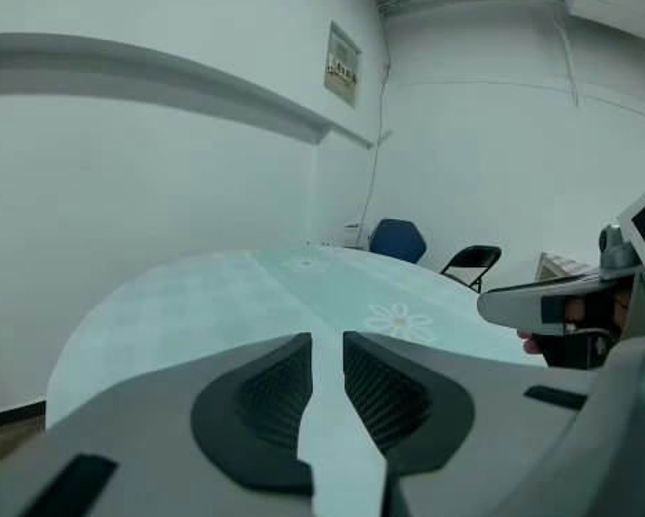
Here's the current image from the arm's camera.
1. Say whether the point at column 496, row 294 sits closer to the lens than the point at column 157, row 303 does.
yep
2. in the picture how much farther away the point at column 342, row 44 is than the point at column 243, row 264
No need to be exact. Use a full sentence.
Compared with the point at column 243, row 264, the point at column 342, row 44 is farther from the lens by 40 cm.
3. Ranking the point at column 281, row 160 and the point at column 144, row 290 by distance from the camera, which comes out farther? Use a full sentence.
Out of the point at column 281, row 160 and the point at column 144, row 290, the one further from the camera is the point at column 281, row 160.
4. Depth estimate for the point at column 483, row 127, please. No need to be exact. Use a full sentence.
In camera coordinates, the point at column 483, row 127 has a depth of 121 cm.
5. If you stretched a string from the point at column 243, row 264 straight to the point at column 496, row 294, how long would it be? No need to be exact. Use a full sentence.
In the real scene, the point at column 243, row 264 and the point at column 496, row 294 are separated by 64 cm, point to point.
